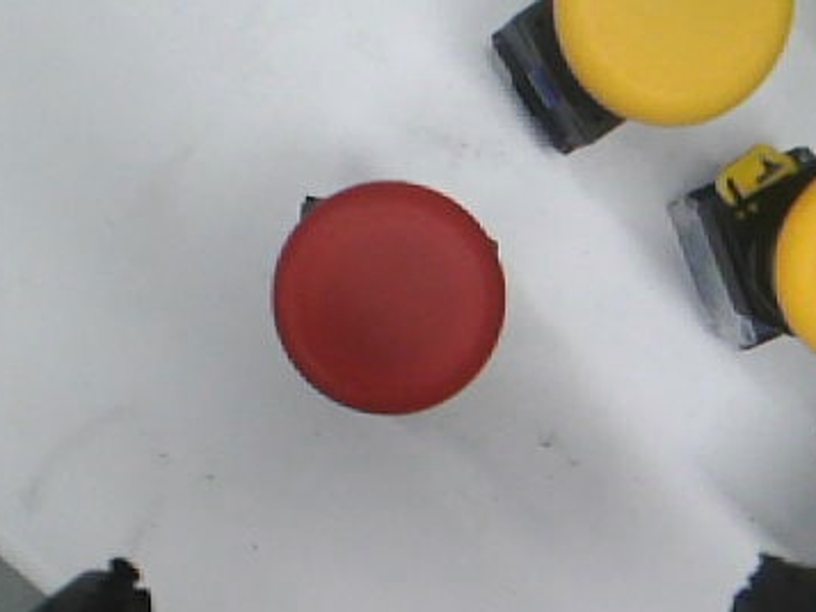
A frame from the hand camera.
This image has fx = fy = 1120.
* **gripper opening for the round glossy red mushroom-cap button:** 0.04m
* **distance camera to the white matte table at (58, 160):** 0.25m
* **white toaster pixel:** not in this picture
